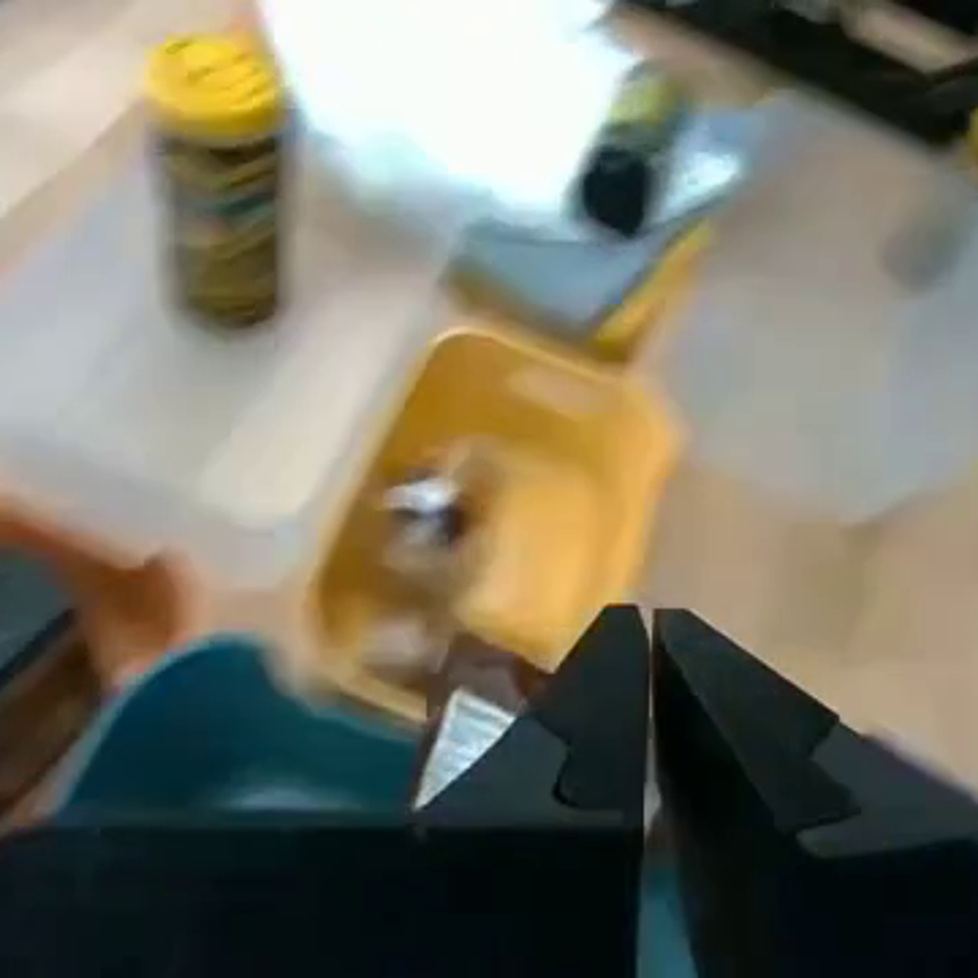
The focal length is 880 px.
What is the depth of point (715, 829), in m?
0.07
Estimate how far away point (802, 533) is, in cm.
41.3
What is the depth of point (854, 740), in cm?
7.0
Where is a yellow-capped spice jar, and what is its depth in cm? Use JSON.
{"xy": [213, 82], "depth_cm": 30.3}
